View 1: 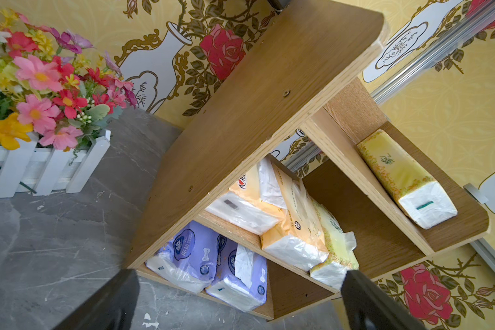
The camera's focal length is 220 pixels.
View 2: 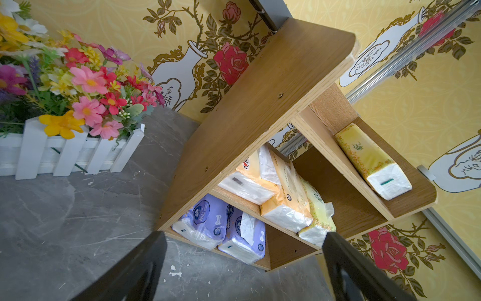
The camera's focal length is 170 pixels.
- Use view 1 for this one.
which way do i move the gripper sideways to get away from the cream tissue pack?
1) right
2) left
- 2
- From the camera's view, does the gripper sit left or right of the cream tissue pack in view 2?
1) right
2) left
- 2
